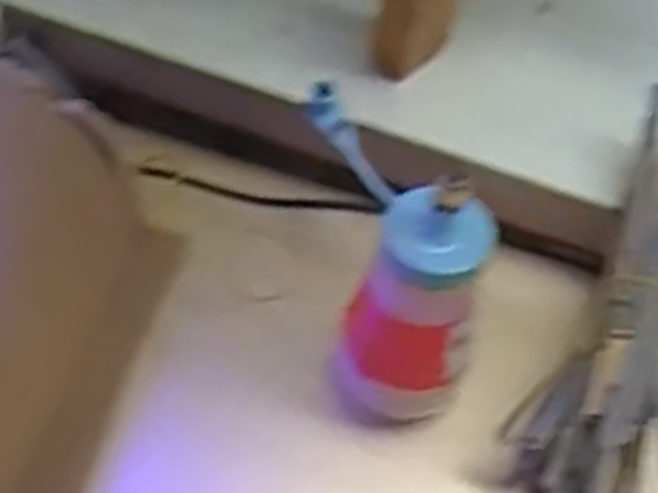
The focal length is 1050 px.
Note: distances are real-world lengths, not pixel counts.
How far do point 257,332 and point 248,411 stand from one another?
47mm

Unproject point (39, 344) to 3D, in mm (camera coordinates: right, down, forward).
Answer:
(-134, 46, 483)

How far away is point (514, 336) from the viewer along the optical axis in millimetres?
562

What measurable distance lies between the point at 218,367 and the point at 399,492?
0.11 metres

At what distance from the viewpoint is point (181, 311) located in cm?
54.8

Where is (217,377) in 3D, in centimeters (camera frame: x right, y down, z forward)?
(-5.8, 6.7, 53.6)

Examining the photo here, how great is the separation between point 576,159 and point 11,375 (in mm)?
341

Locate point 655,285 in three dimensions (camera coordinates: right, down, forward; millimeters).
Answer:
(160, 19, 518)

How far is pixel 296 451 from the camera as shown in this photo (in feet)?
1.72

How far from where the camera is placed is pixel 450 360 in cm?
50.1

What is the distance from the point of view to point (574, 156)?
2.031 ft

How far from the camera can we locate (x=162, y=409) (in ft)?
1.71

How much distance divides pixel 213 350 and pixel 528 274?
0.18 m

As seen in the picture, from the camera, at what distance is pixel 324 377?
1.788 feet

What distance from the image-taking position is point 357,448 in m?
0.53

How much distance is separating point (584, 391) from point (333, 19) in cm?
29.1

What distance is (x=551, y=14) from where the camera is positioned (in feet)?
2.19

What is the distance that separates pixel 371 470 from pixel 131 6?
0.31 m
